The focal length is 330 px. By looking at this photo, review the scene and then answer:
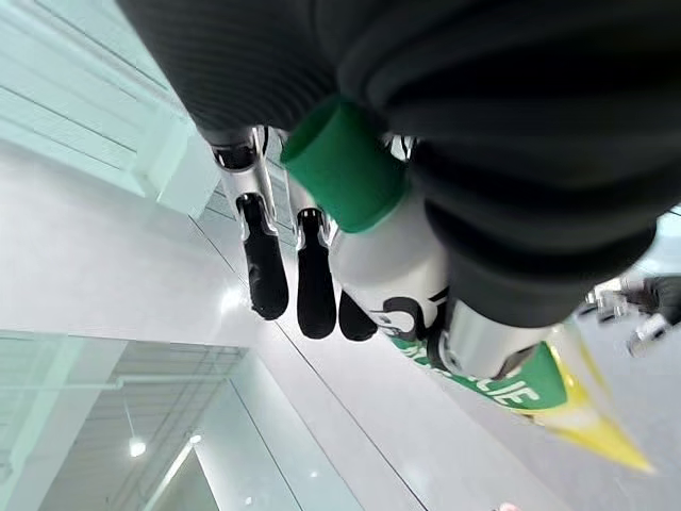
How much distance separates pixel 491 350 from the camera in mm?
84

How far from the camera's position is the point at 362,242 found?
0.270 ft

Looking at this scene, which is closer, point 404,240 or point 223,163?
point 404,240

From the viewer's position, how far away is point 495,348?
3.27 inches

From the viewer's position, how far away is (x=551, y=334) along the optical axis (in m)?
0.10

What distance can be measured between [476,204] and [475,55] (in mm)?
21

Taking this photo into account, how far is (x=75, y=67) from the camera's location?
4.646 feet

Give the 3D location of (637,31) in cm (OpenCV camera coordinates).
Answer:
(3.5, -2.9, 3.9)

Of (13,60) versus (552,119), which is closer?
(552,119)

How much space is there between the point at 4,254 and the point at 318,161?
1.65 metres

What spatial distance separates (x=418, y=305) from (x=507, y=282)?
2.6 cm

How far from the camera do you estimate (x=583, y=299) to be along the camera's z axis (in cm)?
6.4

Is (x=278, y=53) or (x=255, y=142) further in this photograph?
(x=255, y=142)

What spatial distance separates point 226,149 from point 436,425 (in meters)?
1.20

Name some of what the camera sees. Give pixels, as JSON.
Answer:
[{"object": "green cap", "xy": [343, 165]}]

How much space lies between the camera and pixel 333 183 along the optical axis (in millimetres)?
76

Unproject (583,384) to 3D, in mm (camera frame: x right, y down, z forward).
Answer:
(90, 42, 128)

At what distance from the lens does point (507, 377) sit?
10.5cm
